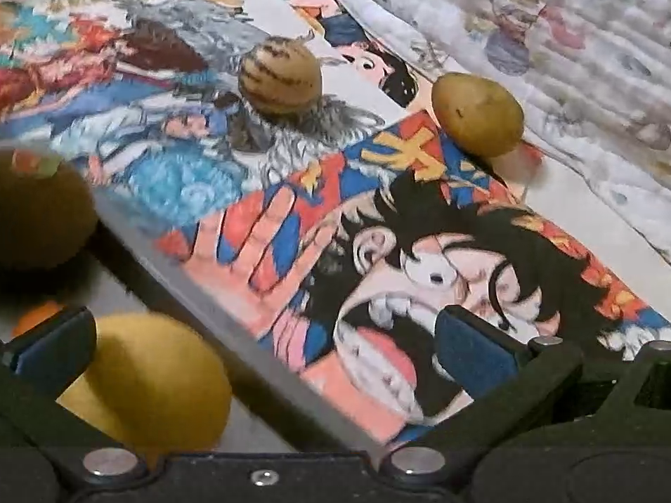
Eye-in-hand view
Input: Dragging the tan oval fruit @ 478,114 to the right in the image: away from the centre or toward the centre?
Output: Away from the centre.
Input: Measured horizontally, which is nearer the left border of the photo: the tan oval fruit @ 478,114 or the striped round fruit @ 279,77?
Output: The striped round fruit.
